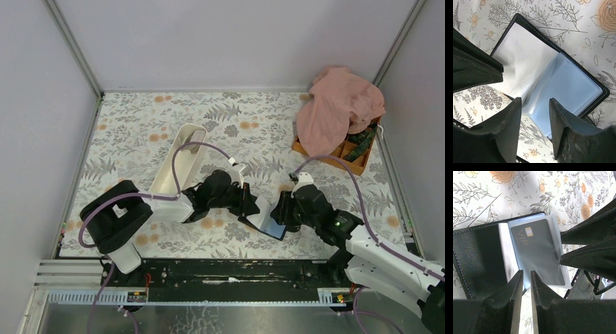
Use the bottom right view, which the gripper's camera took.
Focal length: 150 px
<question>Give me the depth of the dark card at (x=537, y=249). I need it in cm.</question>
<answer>I'd estimate 17.7 centimeters.</answer>
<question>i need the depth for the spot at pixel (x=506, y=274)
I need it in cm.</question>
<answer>It's 18.2 centimeters away.</answer>
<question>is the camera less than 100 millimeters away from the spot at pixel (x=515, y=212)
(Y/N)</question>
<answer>N</answer>
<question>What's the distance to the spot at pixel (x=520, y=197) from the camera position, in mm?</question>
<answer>That's 211 millimeters.</answer>
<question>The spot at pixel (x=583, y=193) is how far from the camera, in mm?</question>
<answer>333 millimeters, roughly.</answer>
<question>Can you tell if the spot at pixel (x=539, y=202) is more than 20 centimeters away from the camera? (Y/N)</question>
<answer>Y</answer>
